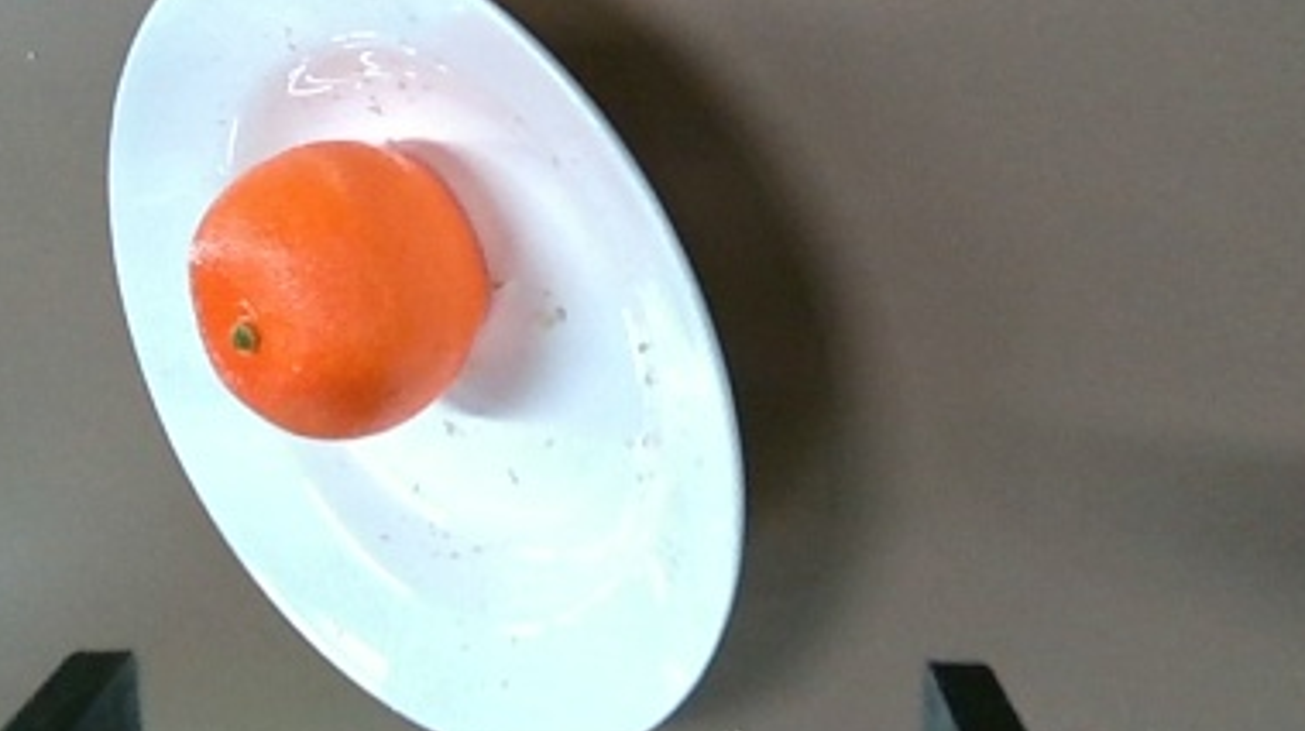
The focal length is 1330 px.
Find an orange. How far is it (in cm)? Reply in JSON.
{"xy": [334, 262], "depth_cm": 30.7}
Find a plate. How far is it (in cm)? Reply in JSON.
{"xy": [520, 561], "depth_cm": 36.9}
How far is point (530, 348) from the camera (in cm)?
34.7
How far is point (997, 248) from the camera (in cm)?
26.3
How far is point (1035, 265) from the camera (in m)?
0.259
